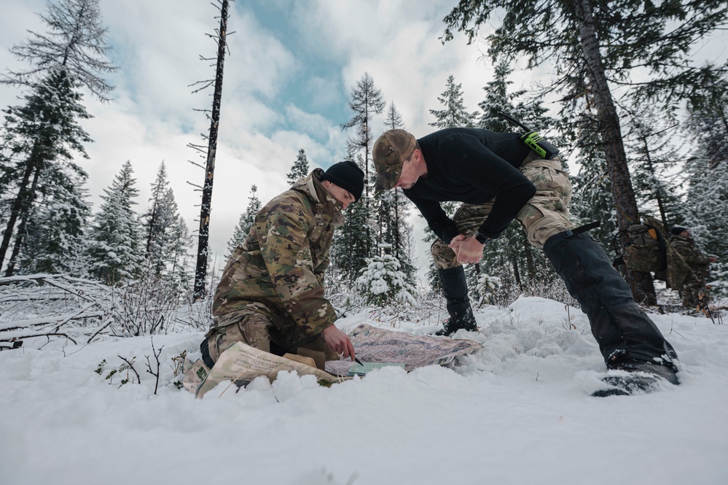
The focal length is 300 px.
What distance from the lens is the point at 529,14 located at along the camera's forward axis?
6.04 metres

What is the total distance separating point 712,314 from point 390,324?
12.1 ft

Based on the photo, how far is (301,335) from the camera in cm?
218

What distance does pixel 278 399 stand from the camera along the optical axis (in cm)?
102

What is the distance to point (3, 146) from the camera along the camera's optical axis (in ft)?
38.4

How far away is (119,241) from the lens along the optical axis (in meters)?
19.6

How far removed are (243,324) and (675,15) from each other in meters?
8.24

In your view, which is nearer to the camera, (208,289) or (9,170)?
(208,289)

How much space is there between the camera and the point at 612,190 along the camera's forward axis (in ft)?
17.3

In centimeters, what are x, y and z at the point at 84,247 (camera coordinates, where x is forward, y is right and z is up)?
(1761, -1647, -30)

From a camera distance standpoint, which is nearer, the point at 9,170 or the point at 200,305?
the point at 200,305

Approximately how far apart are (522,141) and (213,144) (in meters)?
8.80

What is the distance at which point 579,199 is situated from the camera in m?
14.7

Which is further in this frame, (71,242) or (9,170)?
(71,242)

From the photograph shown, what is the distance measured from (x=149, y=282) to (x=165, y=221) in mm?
29872

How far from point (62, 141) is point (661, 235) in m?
19.7

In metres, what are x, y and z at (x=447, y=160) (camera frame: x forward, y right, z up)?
(2.10, 0.59, 0.58)

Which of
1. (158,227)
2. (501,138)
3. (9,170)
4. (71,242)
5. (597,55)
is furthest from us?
(158,227)

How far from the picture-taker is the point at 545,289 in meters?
8.41

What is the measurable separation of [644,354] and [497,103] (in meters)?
14.1

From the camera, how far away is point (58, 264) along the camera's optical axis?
14.0 metres

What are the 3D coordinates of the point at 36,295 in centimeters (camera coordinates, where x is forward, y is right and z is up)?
(281, -307, -49)

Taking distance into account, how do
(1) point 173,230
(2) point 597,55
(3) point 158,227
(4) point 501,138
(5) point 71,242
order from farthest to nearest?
(1) point 173,230, (3) point 158,227, (5) point 71,242, (2) point 597,55, (4) point 501,138
